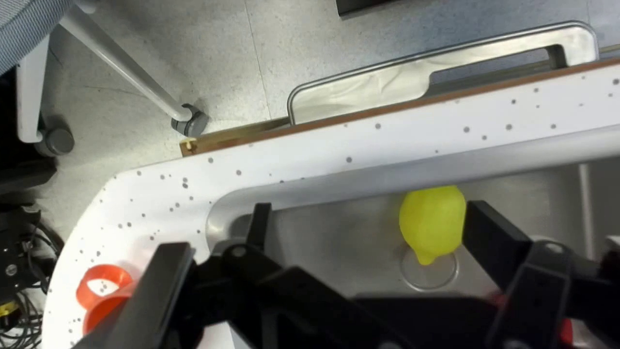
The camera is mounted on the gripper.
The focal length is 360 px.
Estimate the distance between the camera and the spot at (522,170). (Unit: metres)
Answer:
The distance between the lens and the spot at (522,170) is 0.176 m.
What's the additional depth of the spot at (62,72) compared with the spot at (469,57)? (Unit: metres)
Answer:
Along the optical axis, the spot at (62,72) lies beyond the spot at (469,57) by 0.522 m.
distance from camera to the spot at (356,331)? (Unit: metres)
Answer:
The camera sees the spot at (356,331) at a depth of 0.073 m.
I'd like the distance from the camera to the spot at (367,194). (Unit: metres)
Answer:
The camera sees the spot at (367,194) at a depth of 0.190 m.
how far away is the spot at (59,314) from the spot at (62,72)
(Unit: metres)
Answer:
The 3D distance between the spot at (62,72) and the spot at (59,314) comes to 0.754 m.
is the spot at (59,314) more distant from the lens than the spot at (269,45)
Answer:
Nope
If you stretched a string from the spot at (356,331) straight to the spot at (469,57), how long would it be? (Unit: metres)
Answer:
The estimated distance from the spot at (469,57) to the spot at (356,331) is 0.267 m.
